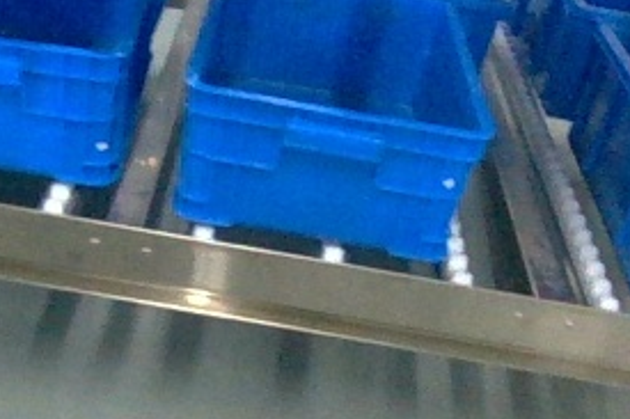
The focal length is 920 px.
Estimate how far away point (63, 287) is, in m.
1.051
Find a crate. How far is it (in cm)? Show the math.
Pixel: (337, 127)
Edge pixels: (189, 86), (492, 137)
Apparent size = √((492 - 189)² + (137 - 86)²) = 307 px
True size ≈ 31.8 cm
Depth = focal length · true size / apparent size = 920 · 31.8 / 307 = 95.3 cm
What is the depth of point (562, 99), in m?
1.398
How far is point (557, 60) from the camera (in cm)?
138.5
